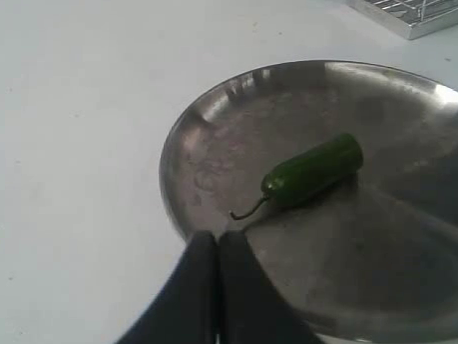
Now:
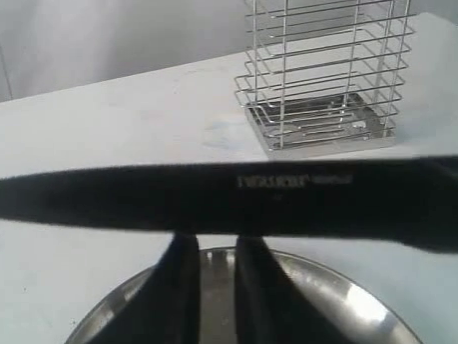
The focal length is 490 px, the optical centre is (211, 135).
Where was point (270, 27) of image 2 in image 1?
out of view
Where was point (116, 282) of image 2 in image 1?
[222, 81]
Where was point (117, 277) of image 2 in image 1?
[223, 78]
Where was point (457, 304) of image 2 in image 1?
out of view
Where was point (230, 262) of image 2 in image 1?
[330, 67]
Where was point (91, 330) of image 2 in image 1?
on the gripper
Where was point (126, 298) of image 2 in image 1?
on the gripper
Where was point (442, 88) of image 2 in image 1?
out of view
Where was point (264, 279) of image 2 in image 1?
on the gripper
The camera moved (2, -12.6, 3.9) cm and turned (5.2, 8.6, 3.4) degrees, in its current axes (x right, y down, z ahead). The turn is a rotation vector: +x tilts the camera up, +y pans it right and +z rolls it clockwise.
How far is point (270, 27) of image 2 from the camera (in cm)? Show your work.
In image 1: out of view, so can't triangulate
Depth by eye ≈ 80.8 cm
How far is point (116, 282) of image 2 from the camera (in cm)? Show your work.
In image 1: (222, 81)
Lens distortion: small
With the camera's turn undone = (222, 81) rotated by (-5.2, -8.6, -3.4) degrees = (146, 127)
Disparity in y = 127 - 282 = -155 px
Pixels from centre = 127 - 135 = -8 px
Depth = (focal length · move down - pixels from centre · move ahead) / disparity = (490 · (-12.6) - (-8) · 3.9) / (-155) = (-6174 - (-31.2)) / (-155) = -6142.8 / (-155) = 39.6 cm
